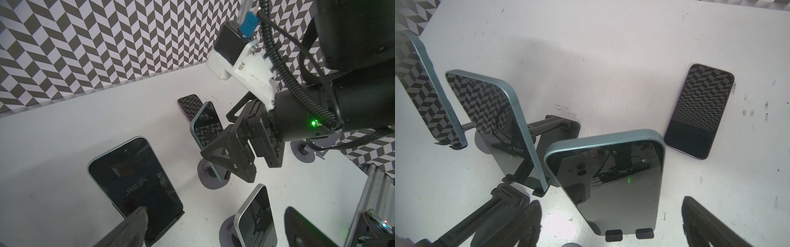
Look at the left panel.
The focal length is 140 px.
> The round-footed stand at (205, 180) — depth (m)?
0.340
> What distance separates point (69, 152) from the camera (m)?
0.311
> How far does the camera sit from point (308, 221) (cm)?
7.3
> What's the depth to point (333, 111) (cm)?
12.1
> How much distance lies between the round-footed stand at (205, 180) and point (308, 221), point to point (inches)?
11.1
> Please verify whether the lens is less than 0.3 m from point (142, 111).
nope
